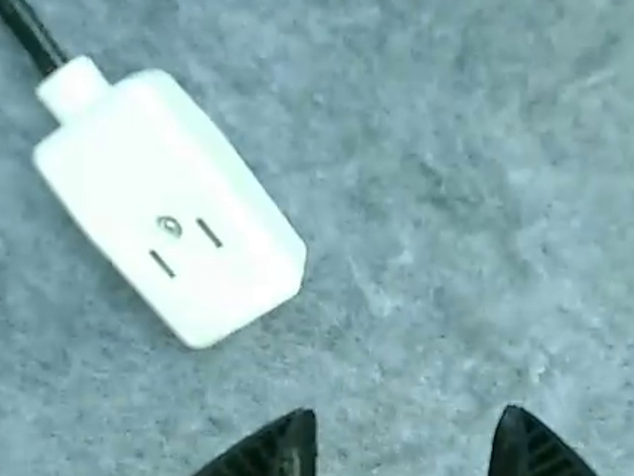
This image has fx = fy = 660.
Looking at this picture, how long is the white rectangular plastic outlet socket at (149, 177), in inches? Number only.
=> 2.2
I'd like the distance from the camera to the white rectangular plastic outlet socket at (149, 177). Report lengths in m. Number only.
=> 0.118
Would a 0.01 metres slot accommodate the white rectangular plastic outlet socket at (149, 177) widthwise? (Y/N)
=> N
